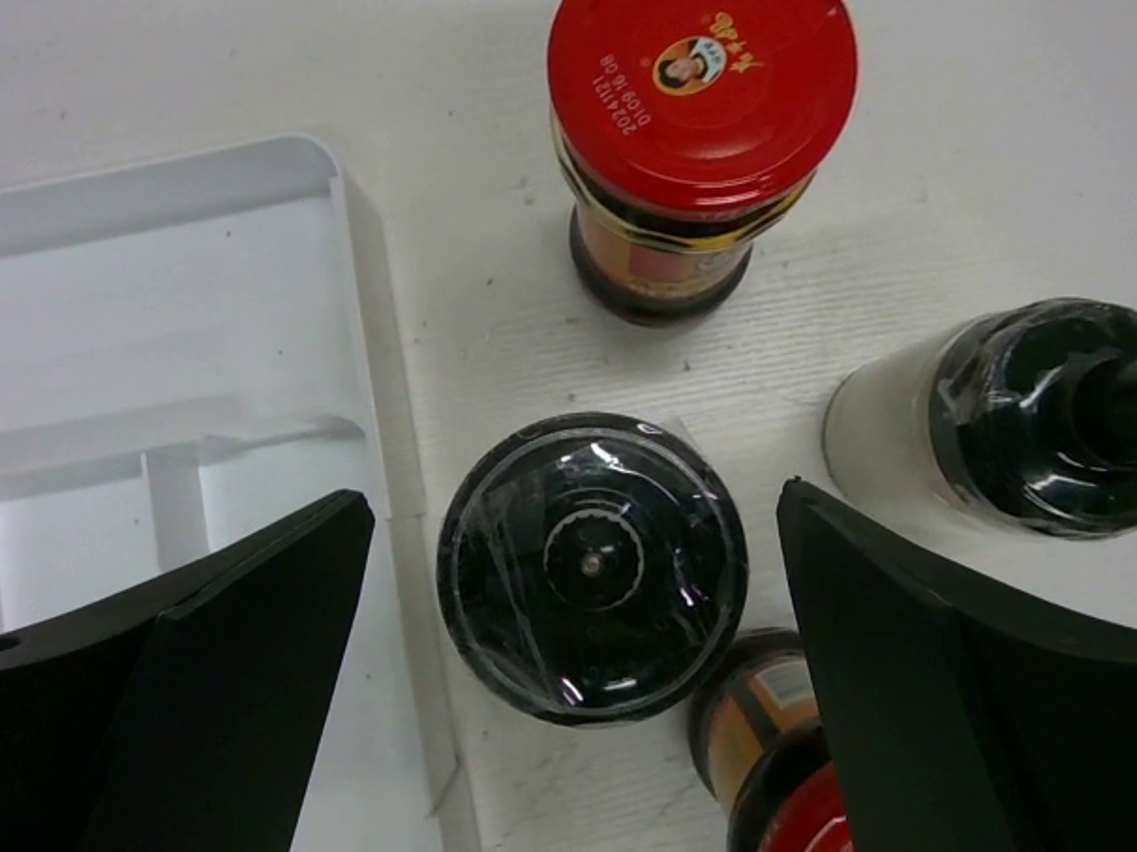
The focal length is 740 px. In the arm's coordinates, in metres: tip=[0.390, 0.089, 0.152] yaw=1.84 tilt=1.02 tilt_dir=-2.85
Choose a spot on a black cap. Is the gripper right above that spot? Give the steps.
Black cap: at (1044, 423)
Going straight down, the gripper lands at: (571, 503)
Gap right in the picture ≈ 0.105 m
Gap up in the picture ≈ 0.018 m
Picture right, in the arm's axes = (cos(yaw), sin(yaw)) = (cos(1.84), sin(1.84)) = (-0.266, 0.964)
Picture up, in the arm's axes = (-sin(yaw), cos(yaw)) = (-0.964, -0.266)
Move = gap right · picture right + gap up · picture up = 0.105 · (-0.266, 0.964) + 0.018 · (-0.964, -0.266) = (-0.045, 0.096) m
Target = tip + move = (0.390, 0.089) + (-0.045, 0.096) = (0.345, 0.185) m
Length of the move = √((-0.045)² + 0.096²) = 0.106 m
Lined up (within 0.02 m)? 0.106 ≥ 0.02, so no
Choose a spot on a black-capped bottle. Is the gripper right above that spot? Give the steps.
Black-capped bottle: at (593, 567)
Going straight down, the gripper lands at: (571, 503)
Gap right in the picture ≈ 0.004 m
Gap up in the picture ≈ -0.012 m
Picture right, in the arm's axes = (cos(yaw), sin(yaw)) = (cos(1.84), sin(1.84)) = (-0.266, 0.964)
Picture up, in the arm's axes = (-sin(yaw), cos(yaw)) = (-0.964, -0.266)
Move = gap right · picture right + gap up · picture up = 0.004 · (-0.266, 0.964) + (-0.012) · (-0.964, -0.266) = (0.011, 0.007) m
Target = tip + move = (0.390, 0.089) + (0.011, 0.007) = (0.401, 0.096) m
Length of the move = √(0.011² + 0.007²) = 0.013 m
Lined up (within 0.02 m)? 0.013 < 0.02, so yes
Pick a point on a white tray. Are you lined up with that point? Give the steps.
White tray: at (181, 308)
Going straight down, the gripper lands at: (571, 503)
Gap right in the picture ≈ -0.161 m
Gap up in the picture ≈ 0.079 m
Picture right, in the arm's axes = (cos(yaw), sin(yaw)) = (cos(1.84), sin(1.84)) = (-0.266, 0.964)
Picture up, in the arm's axes = (-sin(yaw), cos(yaw)) = (-0.964, -0.266)
Move = gap right · picture right + gap up · picture up = -0.161 · (-0.266, 0.964) + 0.079 · (-0.964, -0.266) = (-0.033, -0.176) m
Target = tip + move = (0.390, 0.089) + (-0.033, -0.176) = (0.357, -0.087) m
Length of the move = √((-0.033)² + (-0.176)²) = 0.179 m
Lined up (within 0.02 m)? 0.179 ≥ 0.02, so no
